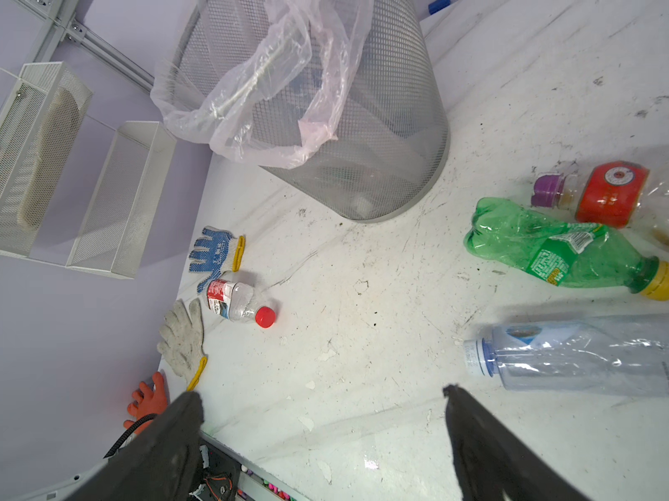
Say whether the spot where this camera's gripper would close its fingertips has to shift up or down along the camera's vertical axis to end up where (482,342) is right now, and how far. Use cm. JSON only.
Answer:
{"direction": "down", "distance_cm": 3.5}

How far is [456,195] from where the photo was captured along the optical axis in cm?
37.5

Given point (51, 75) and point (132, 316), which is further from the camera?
point (132, 316)

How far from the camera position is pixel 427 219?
38.7cm

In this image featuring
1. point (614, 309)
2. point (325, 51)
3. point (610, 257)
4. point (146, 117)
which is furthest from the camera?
point (146, 117)

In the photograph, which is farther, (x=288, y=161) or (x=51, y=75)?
(x=51, y=75)

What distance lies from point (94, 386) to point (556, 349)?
839 mm

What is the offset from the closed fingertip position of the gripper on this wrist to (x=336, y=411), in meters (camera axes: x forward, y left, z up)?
(0.292, -0.008, -0.156)

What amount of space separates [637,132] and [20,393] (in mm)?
1003

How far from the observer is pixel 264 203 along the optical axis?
1.993 feet

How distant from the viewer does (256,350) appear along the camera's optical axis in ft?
1.649

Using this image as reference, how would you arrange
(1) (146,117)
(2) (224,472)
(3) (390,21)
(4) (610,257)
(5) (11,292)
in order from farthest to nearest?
(1) (146,117) > (5) (11,292) > (2) (224,472) > (4) (610,257) > (3) (390,21)

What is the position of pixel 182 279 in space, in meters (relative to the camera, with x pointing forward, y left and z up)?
(0.731, 0.407, -0.072)

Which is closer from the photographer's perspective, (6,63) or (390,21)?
(390,21)

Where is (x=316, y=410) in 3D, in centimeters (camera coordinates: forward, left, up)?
(40.4, 2.7, -21.1)

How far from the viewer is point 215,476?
46.2 centimetres

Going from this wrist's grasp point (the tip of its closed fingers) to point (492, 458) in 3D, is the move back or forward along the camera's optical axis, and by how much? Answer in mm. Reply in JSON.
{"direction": "back", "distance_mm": 24}

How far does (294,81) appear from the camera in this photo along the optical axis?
18.7 cm

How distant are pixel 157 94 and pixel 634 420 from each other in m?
0.515

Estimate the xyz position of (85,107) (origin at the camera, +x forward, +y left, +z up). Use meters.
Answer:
(0.516, 0.486, 0.262)

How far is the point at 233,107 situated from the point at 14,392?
0.722 m

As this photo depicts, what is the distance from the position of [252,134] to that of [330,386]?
1.085ft

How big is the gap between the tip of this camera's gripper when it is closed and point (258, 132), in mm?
183

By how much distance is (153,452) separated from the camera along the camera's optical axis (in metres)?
0.069

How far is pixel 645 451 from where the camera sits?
237 mm

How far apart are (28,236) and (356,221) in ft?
1.787

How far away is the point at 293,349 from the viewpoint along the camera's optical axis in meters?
0.456
